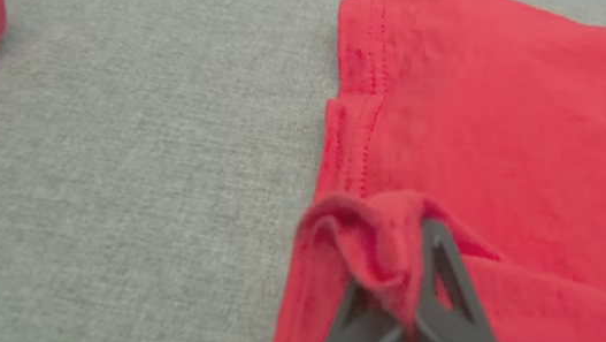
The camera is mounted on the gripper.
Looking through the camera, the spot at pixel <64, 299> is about fourteen centimetres away.
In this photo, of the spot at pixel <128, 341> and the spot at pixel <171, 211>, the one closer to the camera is the spot at pixel <128, 341>.
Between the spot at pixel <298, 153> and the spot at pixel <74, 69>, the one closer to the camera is the spot at pixel <298, 153>.
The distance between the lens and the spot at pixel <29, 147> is eighteen centimetres.
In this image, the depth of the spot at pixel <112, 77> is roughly twenty-one centimetres.
